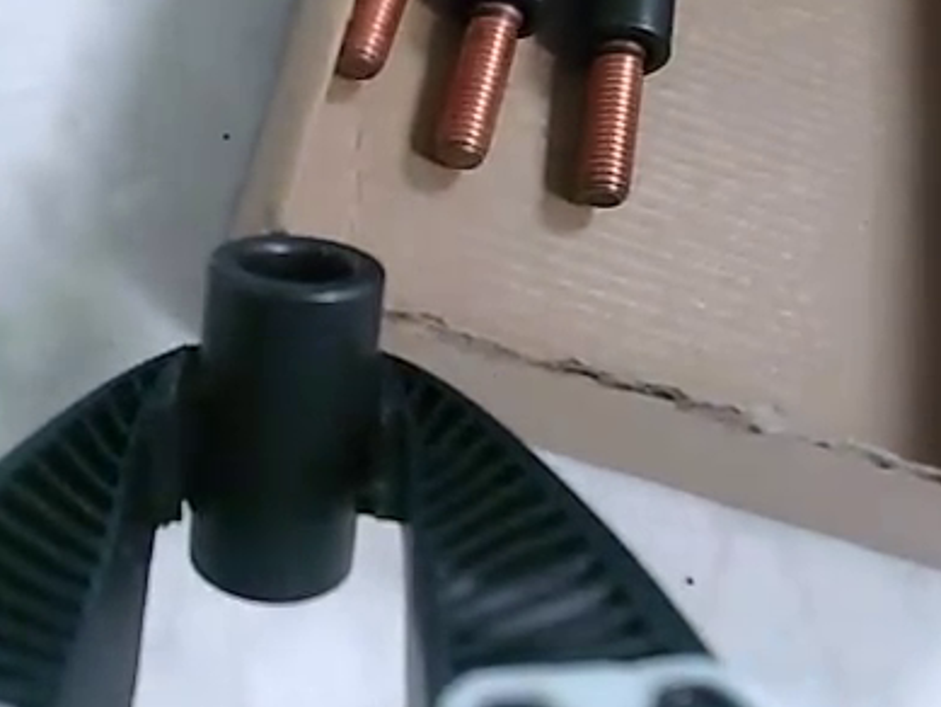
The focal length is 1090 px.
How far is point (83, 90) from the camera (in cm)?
18.5
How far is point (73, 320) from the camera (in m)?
0.171
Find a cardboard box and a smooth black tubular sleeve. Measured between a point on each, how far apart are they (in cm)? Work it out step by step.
Cardboard box: pixel (830, 146), depth ≈ 21.5 cm
Smooth black tubular sleeve: pixel (291, 332), depth ≈ 11.4 cm
Offset in the image plane ≈ 10.7 cm
Depth offset = 21.5 - 11.4 = 10.1 cm
Straight-line distance = √(offset in the image plane² + depth offset²) = √(10.7² + 10.1²) = 14.7 cm
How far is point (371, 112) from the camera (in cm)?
19.5
